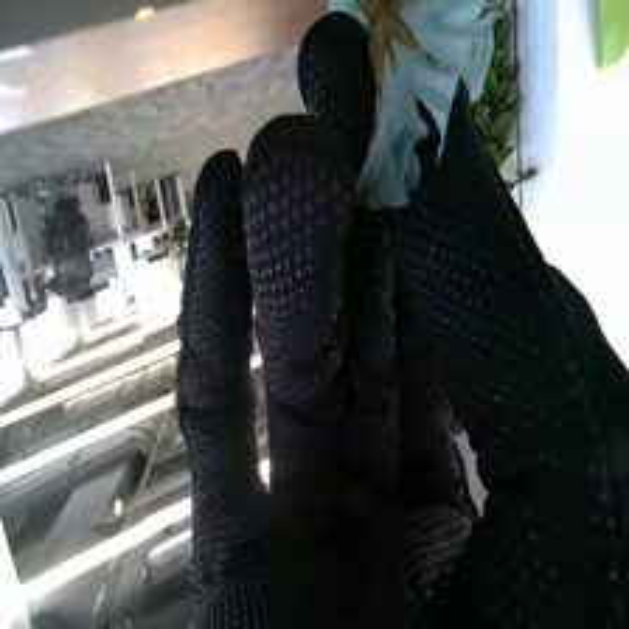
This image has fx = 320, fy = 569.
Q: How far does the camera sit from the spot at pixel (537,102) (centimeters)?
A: Approximately 242.9 centimeters.
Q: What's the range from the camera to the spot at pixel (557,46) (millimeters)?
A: Approximately 2254 millimeters.
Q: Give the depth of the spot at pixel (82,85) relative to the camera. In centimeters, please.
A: Approximately 30.8 centimeters.
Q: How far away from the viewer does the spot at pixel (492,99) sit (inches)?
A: Approximately 97.7 inches.
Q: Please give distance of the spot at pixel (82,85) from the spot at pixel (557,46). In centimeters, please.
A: Approximately 290.2 centimeters.
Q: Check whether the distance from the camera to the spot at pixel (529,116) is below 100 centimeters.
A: No.
